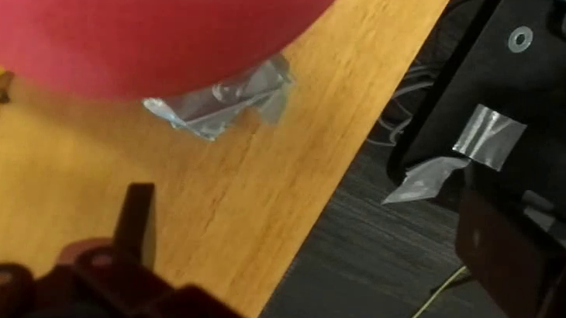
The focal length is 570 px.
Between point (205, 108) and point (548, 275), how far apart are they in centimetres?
11.0

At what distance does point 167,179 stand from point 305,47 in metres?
0.08

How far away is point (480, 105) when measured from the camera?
0.44 metres

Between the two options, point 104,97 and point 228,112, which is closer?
point 104,97

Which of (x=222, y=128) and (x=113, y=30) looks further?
(x=222, y=128)

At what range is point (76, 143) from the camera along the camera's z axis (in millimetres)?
206

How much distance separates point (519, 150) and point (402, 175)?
8.8 centimetres

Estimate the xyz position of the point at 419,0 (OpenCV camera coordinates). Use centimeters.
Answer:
(5.4, -6.3, 23.3)

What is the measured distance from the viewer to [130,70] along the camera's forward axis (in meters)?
0.10

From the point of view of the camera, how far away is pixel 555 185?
0.47m

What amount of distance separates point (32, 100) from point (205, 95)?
6.4cm

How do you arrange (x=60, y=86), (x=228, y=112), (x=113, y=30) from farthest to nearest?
1. (x=228, y=112)
2. (x=60, y=86)
3. (x=113, y=30)

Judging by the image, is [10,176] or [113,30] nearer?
[113,30]

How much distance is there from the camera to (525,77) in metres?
0.44

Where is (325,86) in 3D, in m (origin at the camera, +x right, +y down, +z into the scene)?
(0.017, -0.030, 0.234)

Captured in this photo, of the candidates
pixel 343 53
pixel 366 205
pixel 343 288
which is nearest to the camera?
pixel 343 53

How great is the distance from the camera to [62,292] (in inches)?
4.32

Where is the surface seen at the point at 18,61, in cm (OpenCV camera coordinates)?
(-5.2, -1.9, 10.5)

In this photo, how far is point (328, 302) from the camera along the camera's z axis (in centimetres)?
142.8

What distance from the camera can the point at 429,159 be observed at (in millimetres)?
445

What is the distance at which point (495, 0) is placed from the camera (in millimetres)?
412

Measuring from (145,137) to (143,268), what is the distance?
0.362ft
